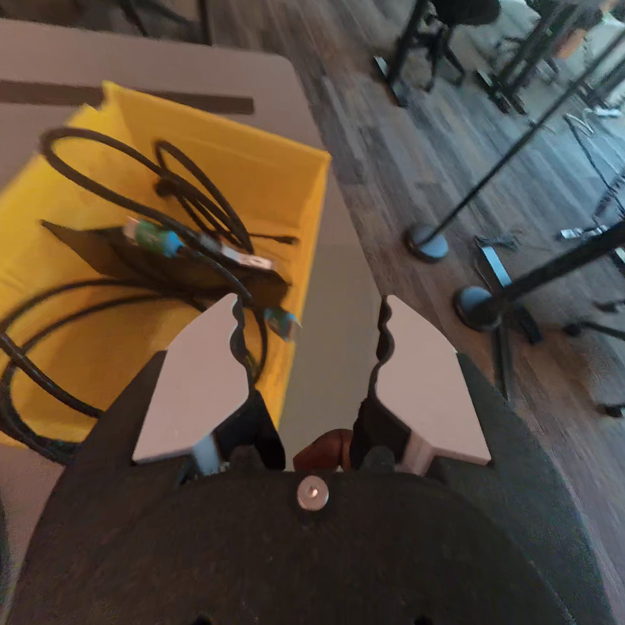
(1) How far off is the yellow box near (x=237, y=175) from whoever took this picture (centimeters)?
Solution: 29.6
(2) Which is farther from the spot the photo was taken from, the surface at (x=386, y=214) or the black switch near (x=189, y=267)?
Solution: surface at (x=386, y=214)
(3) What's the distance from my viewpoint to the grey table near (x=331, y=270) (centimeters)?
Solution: 33.6
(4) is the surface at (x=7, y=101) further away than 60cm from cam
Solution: no
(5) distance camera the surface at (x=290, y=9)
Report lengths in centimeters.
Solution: 211.7
